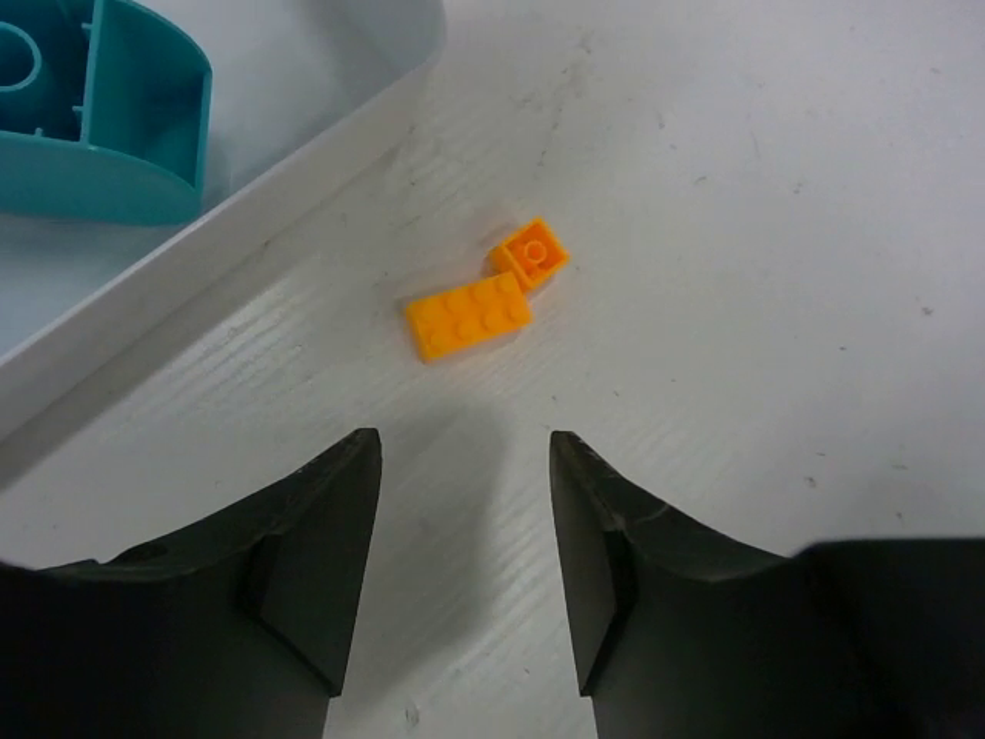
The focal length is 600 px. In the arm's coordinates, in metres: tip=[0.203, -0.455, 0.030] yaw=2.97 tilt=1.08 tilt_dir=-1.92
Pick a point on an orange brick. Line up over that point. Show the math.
Orange brick: at (456, 319)
Spot straight below the gripper: (454, 446)
Offset right in the picture ≈ -0.003 m
Offset up in the picture ≈ 0.033 m
Picture right, in the arm's axes = (cos(yaw), sin(yaw)) = (cos(2.97), sin(2.97)) = (-0.985, 0.171)
Picture up, in the arm's axes = (-sin(yaw), cos(yaw)) = (-0.171, -0.985)
Move = offset right · picture right + offset up · picture up = -0.003 · (-0.985, 0.171) + 0.033 · (-0.171, -0.985) = (-0.003, -0.033) m
New position = tip + move = (0.203, -0.455) + (-0.003, -0.033) = (0.200, -0.488) m
Distance to move = √((-0.003)² + (-0.033)²) = 0.033 m
Lined up before the move (within 0.02 m)? 0.033 ≥ 0.02, so no
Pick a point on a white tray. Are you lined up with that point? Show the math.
White tray: at (319, 77)
Spot straight below the gripper: (454, 446)
Offset right in the picture ≈ -0.041 m
Offset up in the picture ≈ 0.100 m
Picture right, in the arm's axes = (cos(yaw), sin(yaw)) = (cos(2.97), sin(2.97)) = (-0.985, 0.171)
Picture up, in the arm's axes = (-sin(yaw), cos(yaw)) = (-0.171, -0.985)
Move = offset right · picture right + offset up · picture up = -0.041 · (-0.985, 0.171) + 0.100 · (-0.171, -0.985) = (0.023, -0.106) m
New position = tip + move = (0.203, -0.455) + (0.023, -0.106) = (0.226, -0.561) m
Distance to move = √(0.023² + (-0.106)²) = 0.108 m
Lined up (within 0.02 m)? 0.108 ≥ 0.02, so no
